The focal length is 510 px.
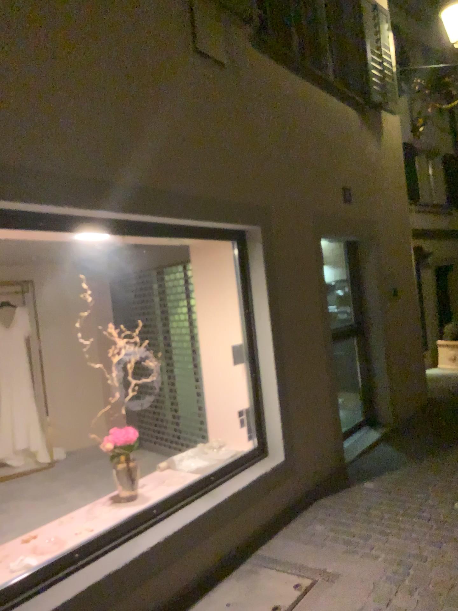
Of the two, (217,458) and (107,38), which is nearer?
(107,38)

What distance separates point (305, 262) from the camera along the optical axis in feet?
14.0

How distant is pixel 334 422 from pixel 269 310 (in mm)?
1243

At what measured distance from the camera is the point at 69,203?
237 cm

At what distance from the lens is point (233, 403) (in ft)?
12.9

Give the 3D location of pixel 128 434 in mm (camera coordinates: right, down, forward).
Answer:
(-595, 813, 3076)

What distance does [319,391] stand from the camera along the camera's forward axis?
4180mm

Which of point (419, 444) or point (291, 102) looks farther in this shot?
point (419, 444)

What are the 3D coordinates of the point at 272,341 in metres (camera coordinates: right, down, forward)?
(0.33, 0.31, 3.79)

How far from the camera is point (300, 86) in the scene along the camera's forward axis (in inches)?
176

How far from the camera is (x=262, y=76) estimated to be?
3.94 meters

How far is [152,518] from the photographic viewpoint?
2.82 meters

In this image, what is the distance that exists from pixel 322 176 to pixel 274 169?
0.87 meters

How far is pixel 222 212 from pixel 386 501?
239 cm

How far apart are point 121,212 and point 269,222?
4.78 feet

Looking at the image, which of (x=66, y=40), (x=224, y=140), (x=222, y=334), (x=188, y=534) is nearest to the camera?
(x=66, y=40)

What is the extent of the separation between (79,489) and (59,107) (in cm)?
366

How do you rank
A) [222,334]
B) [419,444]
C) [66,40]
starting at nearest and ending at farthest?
[66,40] → [222,334] → [419,444]

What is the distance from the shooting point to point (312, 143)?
458 cm

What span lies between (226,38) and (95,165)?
1708 millimetres

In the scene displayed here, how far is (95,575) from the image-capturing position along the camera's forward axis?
235 centimetres

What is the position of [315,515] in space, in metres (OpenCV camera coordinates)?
(0.61, 1.51, 3.58)

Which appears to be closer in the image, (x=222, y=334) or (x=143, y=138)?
(x=143, y=138)
